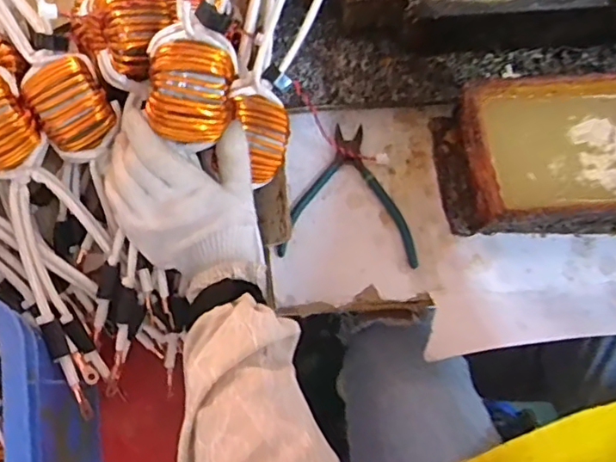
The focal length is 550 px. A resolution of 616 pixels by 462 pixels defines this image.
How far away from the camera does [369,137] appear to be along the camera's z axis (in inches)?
22.27

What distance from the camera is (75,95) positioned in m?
0.459

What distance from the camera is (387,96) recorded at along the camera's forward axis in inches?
22.51

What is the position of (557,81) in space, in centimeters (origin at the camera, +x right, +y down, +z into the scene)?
(22.9, -14.0, 52.3)

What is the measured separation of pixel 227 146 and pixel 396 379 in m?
0.270

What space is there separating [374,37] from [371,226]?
0.675 ft

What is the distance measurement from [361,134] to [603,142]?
0.721ft

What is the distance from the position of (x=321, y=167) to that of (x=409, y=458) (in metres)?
0.277

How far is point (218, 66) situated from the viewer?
417mm

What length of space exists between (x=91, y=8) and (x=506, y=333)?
45.8cm

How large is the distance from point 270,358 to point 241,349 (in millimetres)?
33

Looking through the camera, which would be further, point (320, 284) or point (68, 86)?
point (320, 284)

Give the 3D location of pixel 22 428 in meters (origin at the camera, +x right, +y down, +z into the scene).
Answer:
(-0.191, 0.130, 0.366)

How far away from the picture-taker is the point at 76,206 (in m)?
0.475

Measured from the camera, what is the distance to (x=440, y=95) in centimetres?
57.0

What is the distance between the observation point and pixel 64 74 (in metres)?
0.458

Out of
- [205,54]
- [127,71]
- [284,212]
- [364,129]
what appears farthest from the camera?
[364,129]

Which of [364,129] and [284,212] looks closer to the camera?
[284,212]

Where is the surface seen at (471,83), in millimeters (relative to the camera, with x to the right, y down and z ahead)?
(147, -136, 510)

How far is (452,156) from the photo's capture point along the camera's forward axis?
560mm

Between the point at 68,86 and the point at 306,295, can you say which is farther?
the point at 306,295

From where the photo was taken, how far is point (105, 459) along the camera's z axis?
1.782 ft

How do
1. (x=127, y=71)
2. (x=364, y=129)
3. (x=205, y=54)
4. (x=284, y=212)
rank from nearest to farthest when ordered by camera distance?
1. (x=205, y=54)
2. (x=127, y=71)
3. (x=284, y=212)
4. (x=364, y=129)
